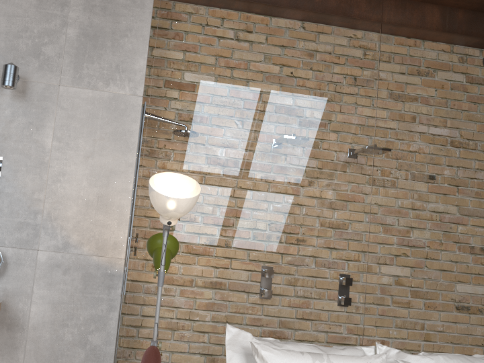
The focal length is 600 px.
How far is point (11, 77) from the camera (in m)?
3.90
